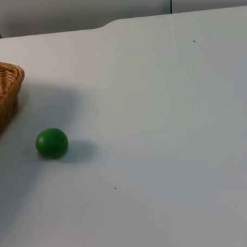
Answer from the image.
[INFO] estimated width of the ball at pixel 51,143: 4.4 cm
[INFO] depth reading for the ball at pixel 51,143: 45.7 cm
